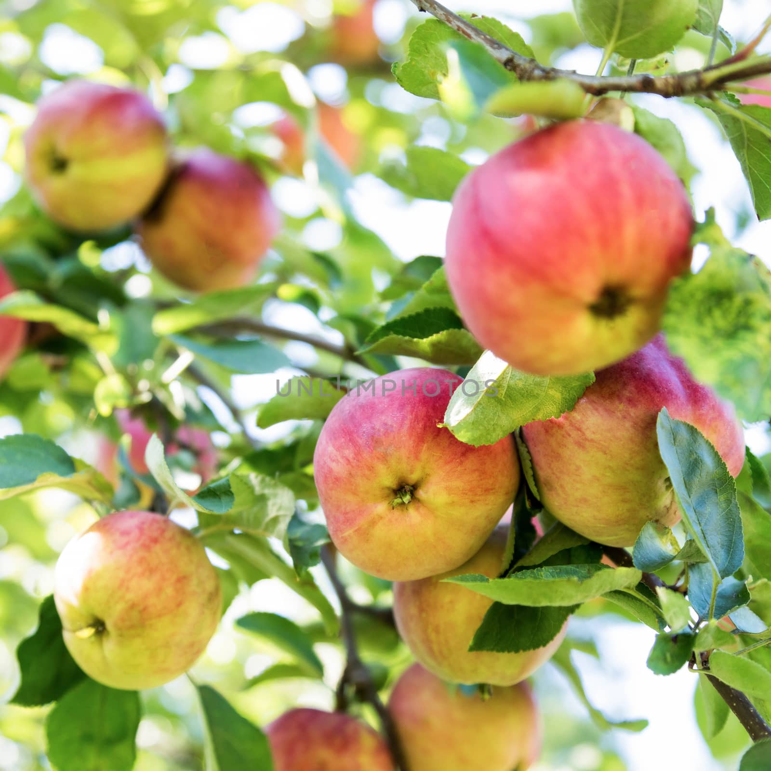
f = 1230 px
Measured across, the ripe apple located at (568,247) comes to 0.072 m.
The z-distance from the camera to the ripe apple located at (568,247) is 0.370 m.
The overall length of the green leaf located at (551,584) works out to 0.067 m.
